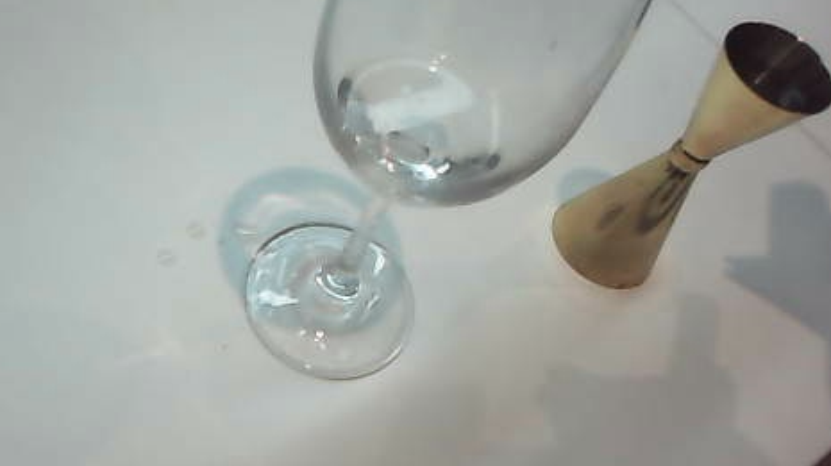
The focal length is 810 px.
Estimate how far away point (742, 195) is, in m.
0.434
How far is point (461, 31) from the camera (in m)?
0.180
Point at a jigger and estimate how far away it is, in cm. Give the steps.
Location: (769, 81)
Endpoints: (576, 270), (804, 43)
Size in the image = √((804 − 576)² + (270 − 43)²) = 322 px
True size ≈ 13.1 cm
Depth = focal length × true size / size in the image = 810 × 13.1 / 322 = 33.0 cm
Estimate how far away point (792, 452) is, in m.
0.357
